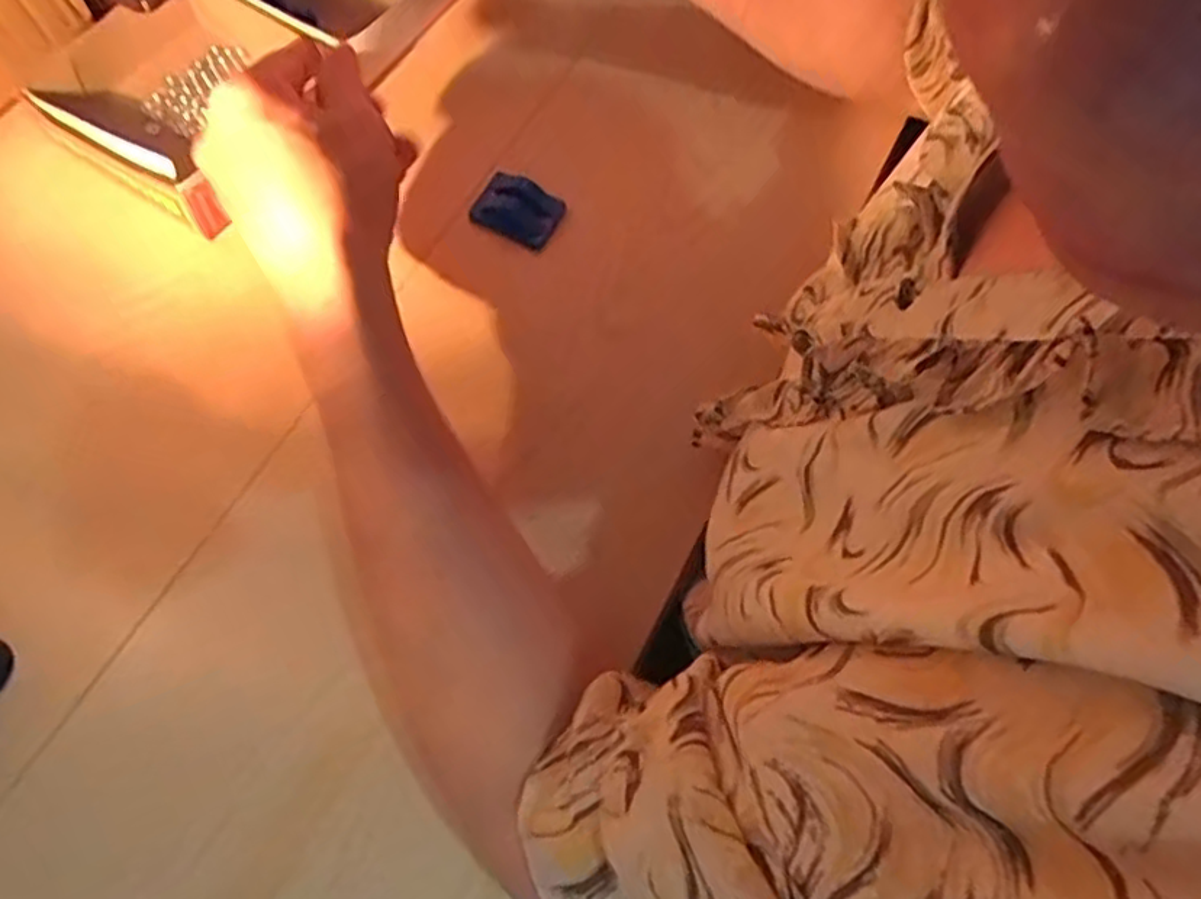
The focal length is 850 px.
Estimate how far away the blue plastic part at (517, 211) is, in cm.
47.3
